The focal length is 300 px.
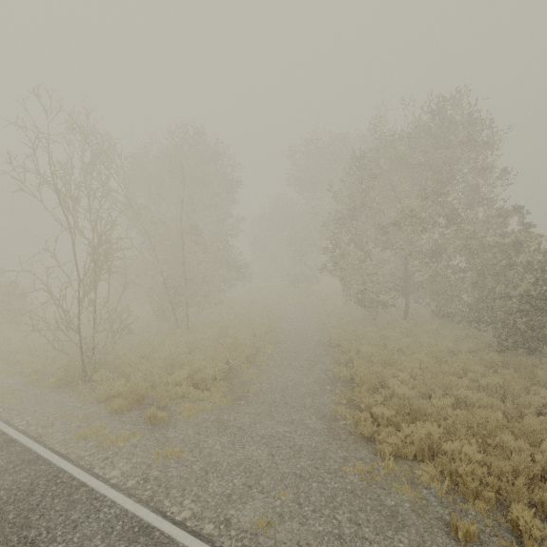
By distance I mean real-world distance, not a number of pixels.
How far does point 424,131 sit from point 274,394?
14823 mm

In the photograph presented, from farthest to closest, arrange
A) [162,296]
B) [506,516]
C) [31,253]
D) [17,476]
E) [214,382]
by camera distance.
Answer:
[31,253] → [162,296] → [214,382] → [17,476] → [506,516]

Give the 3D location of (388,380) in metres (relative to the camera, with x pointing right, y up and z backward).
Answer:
(3.75, -3.51, -9.82)

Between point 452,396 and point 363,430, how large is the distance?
10.2ft

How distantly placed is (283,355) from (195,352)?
3974 mm

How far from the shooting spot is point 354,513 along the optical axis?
4.99 metres

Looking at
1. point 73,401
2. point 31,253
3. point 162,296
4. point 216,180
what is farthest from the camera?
point 31,253

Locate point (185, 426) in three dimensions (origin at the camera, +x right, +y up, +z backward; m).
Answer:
(-2.26, -3.95, -7.71)

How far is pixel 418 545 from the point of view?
4.40 metres

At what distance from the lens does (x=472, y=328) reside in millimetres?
16826

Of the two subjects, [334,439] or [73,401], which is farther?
[73,401]

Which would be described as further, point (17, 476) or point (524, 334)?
point (524, 334)

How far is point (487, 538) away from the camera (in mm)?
4485

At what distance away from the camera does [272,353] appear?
14.2 meters

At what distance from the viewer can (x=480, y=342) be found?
13053 millimetres

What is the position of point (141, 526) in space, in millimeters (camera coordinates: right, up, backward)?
(-2048, -3936, -4607)

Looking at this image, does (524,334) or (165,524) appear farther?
(524,334)

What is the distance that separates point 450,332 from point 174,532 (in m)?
15.7

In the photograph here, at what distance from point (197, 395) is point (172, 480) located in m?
3.83

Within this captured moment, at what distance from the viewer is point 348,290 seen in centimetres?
2122

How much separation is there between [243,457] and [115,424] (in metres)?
3.76

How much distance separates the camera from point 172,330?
17.2 metres
